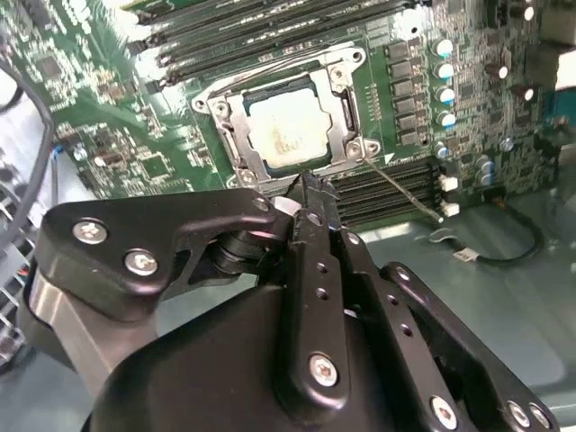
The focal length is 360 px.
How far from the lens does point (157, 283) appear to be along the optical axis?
0.068 m

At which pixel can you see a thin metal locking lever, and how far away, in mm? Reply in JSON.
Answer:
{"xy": [407, 191], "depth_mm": 238}

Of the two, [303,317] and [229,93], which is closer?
[303,317]

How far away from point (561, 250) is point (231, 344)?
0.681ft

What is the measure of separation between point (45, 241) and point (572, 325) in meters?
0.208

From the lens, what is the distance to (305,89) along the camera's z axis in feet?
0.649

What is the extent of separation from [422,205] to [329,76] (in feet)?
0.354

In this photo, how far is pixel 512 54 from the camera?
0.195 metres

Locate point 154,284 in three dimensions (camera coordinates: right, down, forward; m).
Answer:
(-0.025, 0.013, 0.067)

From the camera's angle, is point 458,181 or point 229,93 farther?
point 458,181

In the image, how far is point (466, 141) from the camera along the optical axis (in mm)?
223

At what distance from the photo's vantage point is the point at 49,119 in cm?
20.3

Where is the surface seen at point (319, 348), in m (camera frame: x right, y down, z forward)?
(0.006, 0.025, 0.067)

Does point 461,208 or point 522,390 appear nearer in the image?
point 522,390

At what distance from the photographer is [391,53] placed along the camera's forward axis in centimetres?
19.0

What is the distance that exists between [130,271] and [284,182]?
0.574 ft

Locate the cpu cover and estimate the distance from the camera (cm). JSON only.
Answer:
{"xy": [344, 107], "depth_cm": 20.6}

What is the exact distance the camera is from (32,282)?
72 mm

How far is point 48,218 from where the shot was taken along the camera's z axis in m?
0.068
